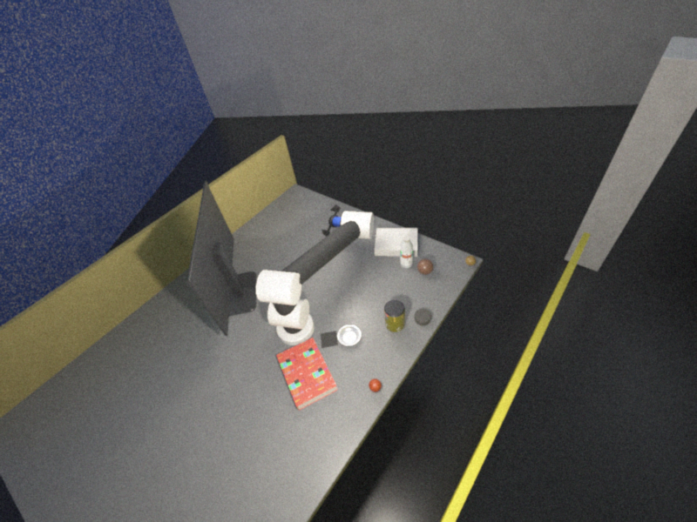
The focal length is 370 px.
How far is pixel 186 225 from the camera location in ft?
5.297

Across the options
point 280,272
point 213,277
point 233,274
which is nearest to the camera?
point 280,272

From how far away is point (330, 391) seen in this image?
1227 mm

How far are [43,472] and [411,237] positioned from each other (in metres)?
1.544

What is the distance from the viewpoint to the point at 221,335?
1.442 metres

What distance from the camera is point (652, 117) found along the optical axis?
177.7 centimetres

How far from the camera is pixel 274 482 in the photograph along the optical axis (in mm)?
1077

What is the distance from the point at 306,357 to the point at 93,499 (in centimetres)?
74.7

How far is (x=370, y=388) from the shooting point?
3.943 feet

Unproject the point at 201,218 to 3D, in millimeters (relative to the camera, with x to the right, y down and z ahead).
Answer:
(-524, -151, 1311)

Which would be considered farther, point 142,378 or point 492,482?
point 492,482

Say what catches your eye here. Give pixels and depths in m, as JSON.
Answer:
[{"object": "bowl", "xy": [348, 335], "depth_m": 1.373}, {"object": "bottle", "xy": [406, 252], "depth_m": 1.495}, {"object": "monitor", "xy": [217, 267], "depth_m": 1.374}]

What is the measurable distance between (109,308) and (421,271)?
126.9 cm

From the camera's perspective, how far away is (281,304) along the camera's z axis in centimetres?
123.0

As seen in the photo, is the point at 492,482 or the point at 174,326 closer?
the point at 174,326

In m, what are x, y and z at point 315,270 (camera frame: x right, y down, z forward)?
(-0.116, 0.032, 1.303)

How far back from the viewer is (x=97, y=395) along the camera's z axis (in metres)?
1.329

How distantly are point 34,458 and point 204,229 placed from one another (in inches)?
36.41
